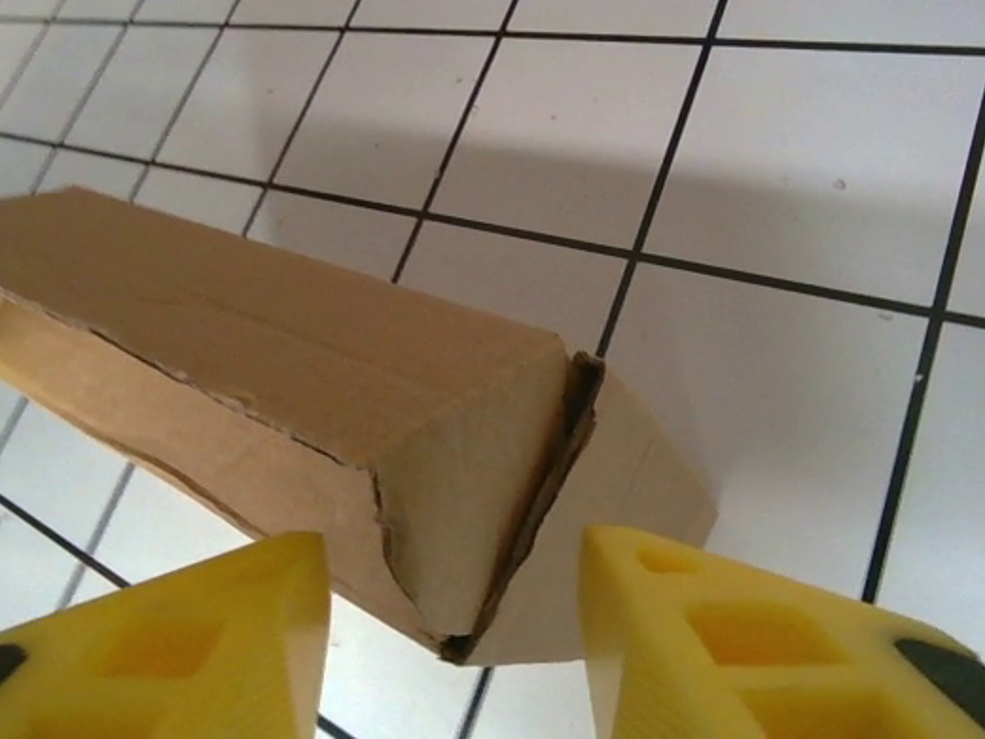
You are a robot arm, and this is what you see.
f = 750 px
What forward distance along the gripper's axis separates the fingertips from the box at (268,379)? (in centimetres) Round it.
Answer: The box at (268,379) is 2 centimetres ahead.
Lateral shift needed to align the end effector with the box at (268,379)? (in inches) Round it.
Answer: It's 1 inch to the left.
